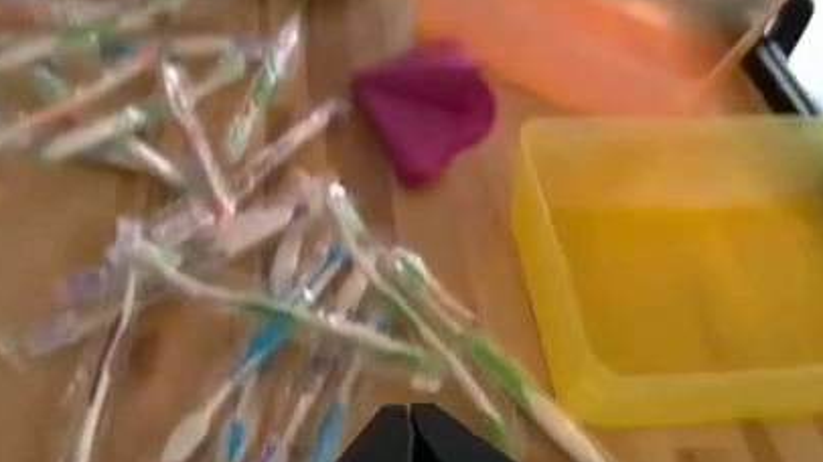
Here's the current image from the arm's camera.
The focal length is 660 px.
Scanning this image left to right, as in English, would you reach the yellow bin at [755, 252] after or before the centre?
After.

Suppose the arm on whichever side of the frame is closer handles the yellow bin at [755, 252]. Is that the left-side arm?
No.

